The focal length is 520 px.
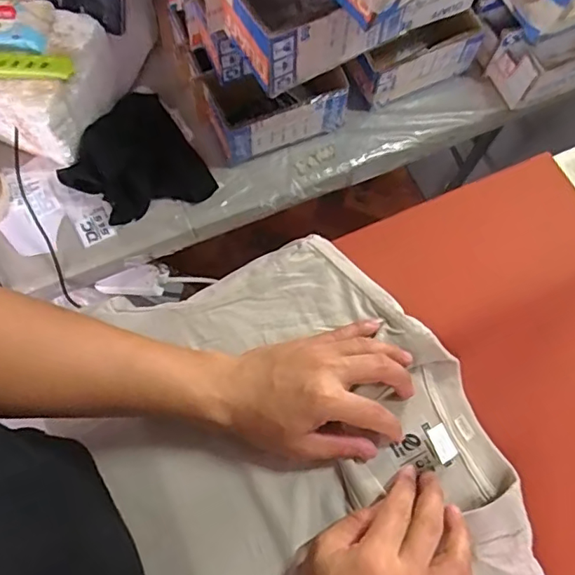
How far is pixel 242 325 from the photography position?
45.6 centimetres

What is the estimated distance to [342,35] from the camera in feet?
1.578

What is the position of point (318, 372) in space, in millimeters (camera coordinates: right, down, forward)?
(23, 63, 384)

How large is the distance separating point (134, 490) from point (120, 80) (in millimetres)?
490

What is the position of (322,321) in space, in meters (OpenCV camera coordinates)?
(0.031, 0.030, 0.458)

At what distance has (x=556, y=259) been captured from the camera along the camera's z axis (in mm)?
474

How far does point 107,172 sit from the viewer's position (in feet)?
1.948

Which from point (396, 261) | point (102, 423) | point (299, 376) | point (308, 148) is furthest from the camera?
point (308, 148)

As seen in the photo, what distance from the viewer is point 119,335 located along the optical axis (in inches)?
14.72

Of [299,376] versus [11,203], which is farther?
[11,203]

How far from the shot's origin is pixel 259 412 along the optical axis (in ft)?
1.241

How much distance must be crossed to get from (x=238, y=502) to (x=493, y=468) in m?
0.205

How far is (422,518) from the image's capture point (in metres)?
0.369

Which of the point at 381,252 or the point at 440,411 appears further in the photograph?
the point at 381,252

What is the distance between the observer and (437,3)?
2.036 feet

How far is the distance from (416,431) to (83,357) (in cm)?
26.1

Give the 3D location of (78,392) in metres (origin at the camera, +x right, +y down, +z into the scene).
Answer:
(-0.141, 0.071, 0.353)

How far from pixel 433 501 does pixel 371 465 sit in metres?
0.054

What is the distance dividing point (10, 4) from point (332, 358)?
1.712ft

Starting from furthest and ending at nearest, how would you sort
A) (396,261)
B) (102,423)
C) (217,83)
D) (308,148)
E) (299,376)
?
(308,148), (217,83), (396,261), (102,423), (299,376)

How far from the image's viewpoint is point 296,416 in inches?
14.76

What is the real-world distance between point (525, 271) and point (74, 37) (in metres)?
0.531

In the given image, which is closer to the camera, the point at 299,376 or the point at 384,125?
the point at 299,376
